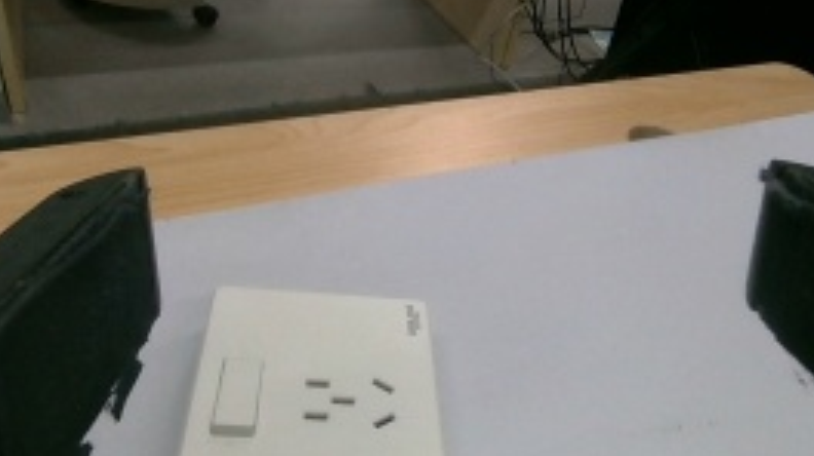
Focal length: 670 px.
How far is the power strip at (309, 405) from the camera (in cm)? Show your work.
True span ≈ 8.2 cm
Edge pixels: (192, 405), (436, 405)
Span in the image = 436 - 192 = 244 px
Distance = focal length × true span / span in the image = 670 × 8.2 / 244 = 22.5 cm
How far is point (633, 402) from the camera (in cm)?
27.3
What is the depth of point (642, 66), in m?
1.521
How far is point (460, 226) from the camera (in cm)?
34.4
